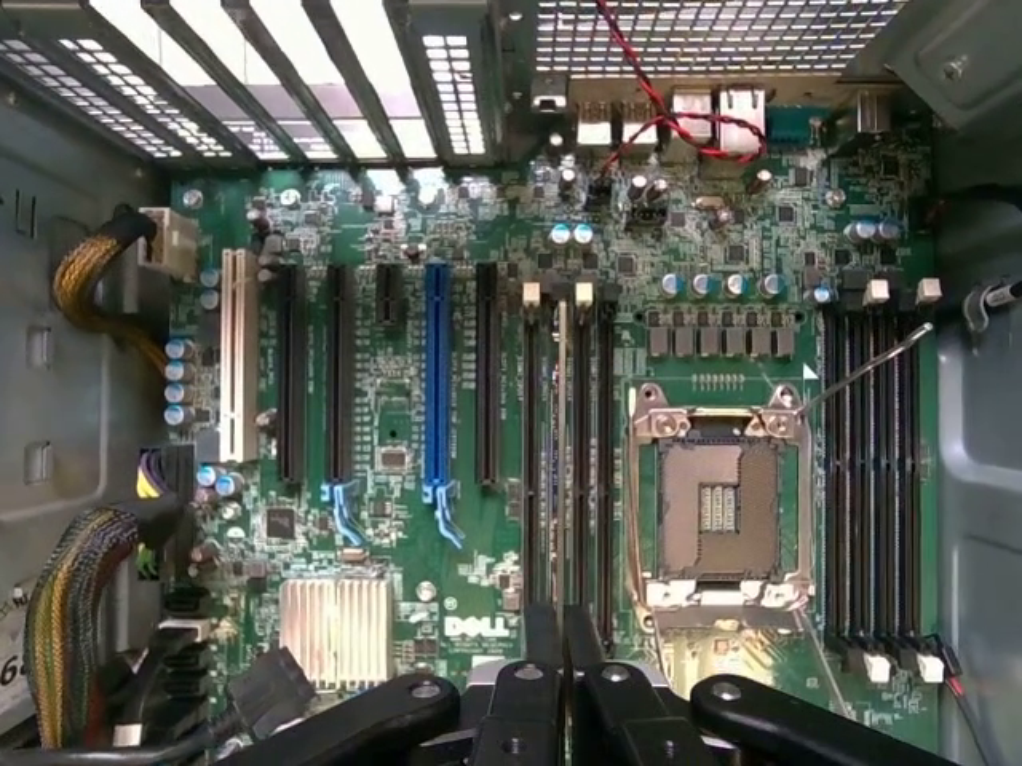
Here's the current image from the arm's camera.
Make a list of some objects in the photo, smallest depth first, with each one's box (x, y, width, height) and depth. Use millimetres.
1. multicolored cable bundle: [24, 507, 115, 241], 182 mm
2. multicolored cable bundle: [53, 206, 113, 169], 198 mm
3. black cable connector: [112, 492, 72, 59], 202 mm
4. black cable connector: [227, 648, 89, 92], 212 mm
5. black cable connector: [931, 635, 32, 43], 246 mm
6. silver heatsink: [279, 579, 112, 112], 254 mm
7. metal CPU socket: [660, 437, 121, 144], 260 mm
8. green motherboard: [168, 131, 771, 619], 264 mm

